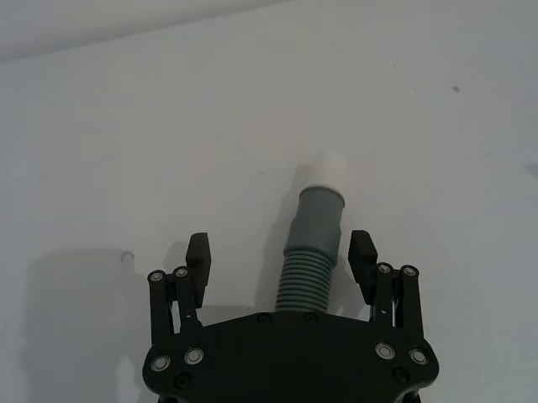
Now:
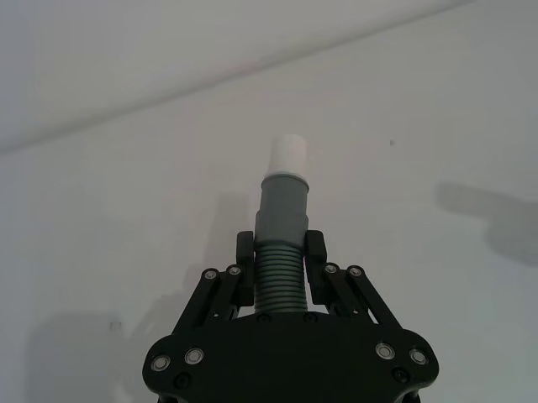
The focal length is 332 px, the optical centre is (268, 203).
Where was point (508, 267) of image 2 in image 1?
out of view
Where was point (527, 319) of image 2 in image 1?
out of view
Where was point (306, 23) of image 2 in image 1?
out of view
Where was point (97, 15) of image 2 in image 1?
out of view
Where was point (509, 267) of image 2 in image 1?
out of view
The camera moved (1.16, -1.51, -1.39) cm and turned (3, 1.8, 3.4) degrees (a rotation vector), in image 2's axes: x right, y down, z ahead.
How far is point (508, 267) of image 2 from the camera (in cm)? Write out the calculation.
Match in image 1: out of view, so can't triangulate
Depth by eye ≈ 22.0 cm
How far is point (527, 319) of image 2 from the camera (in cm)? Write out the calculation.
Match in image 1: out of view, so can't triangulate
Depth by eye ≈ 20.2 cm
